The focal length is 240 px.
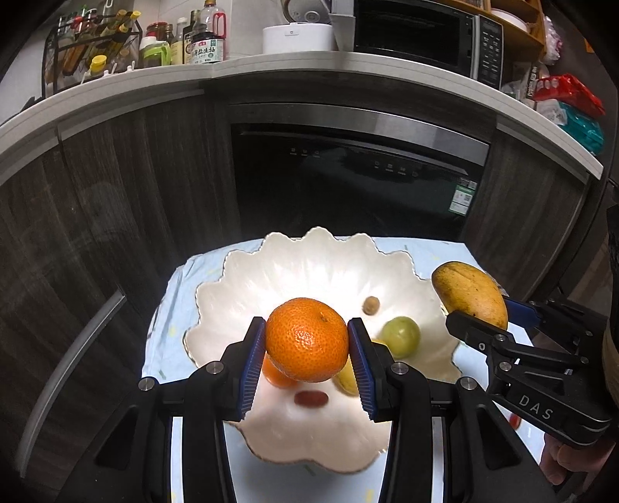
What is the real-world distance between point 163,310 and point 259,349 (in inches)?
9.98

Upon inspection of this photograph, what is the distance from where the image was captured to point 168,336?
0.251 m

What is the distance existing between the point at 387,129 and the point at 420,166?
0.101 m

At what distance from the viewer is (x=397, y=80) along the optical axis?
32.0 centimetres

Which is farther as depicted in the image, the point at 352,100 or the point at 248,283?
the point at 352,100

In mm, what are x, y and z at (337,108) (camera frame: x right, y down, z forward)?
(61, -307, 399)

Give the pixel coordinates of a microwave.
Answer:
(425, 37)

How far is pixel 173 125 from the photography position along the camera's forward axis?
380 millimetres

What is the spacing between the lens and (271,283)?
0.296m

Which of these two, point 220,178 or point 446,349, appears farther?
point 220,178

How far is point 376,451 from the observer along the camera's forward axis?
0.451ft

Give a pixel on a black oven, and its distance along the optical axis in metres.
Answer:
(356, 181), 0.492 metres

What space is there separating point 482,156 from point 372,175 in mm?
247

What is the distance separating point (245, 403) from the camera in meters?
0.068

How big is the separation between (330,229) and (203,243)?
13.66 inches

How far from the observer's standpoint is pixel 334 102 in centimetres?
39.3

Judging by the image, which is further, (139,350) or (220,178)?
(220,178)

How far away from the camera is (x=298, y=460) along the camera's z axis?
129mm

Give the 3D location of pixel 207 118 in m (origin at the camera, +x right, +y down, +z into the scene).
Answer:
(-0.241, -0.351, 0.465)
